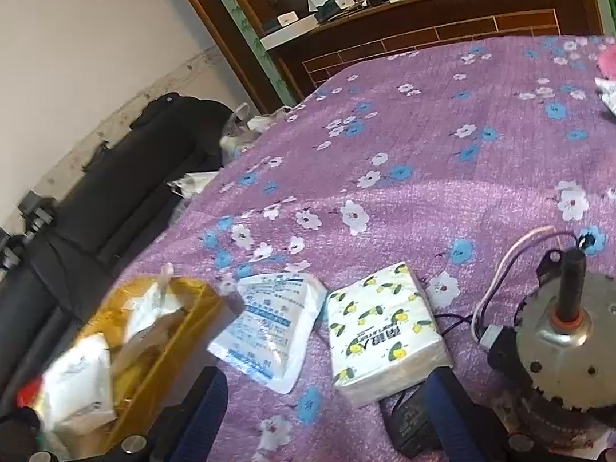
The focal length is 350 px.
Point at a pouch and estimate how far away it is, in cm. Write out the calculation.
Pixel: (268, 331)
Edge pixels: (247, 376), (293, 272)
Size in the image = √((293 − 247)² + (376 − 272)²) = 114 px
Physical size ≈ 7.6 cm
Distance from the camera = focal length × physical size ÷ size in the image = 350 × 7.6 ÷ 114 = 23.3 cm
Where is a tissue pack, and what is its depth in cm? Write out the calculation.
Pixel: (383, 334)
Edge pixels: (330, 355), (432, 314)
Size in the image = √((432 − 330)² + (355 − 314)²) = 110 px
Physical size ≈ 5.4 cm
Distance from the camera = focal length × physical size ÷ size in the image = 350 × 5.4 ÷ 110 = 17.2 cm
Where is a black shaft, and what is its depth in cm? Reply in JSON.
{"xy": [572, 286], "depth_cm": 8.7}
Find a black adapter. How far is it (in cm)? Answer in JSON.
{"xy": [409, 422], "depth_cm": 14.5}
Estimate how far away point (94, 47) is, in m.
1.04
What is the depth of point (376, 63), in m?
0.60
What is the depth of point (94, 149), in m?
1.17
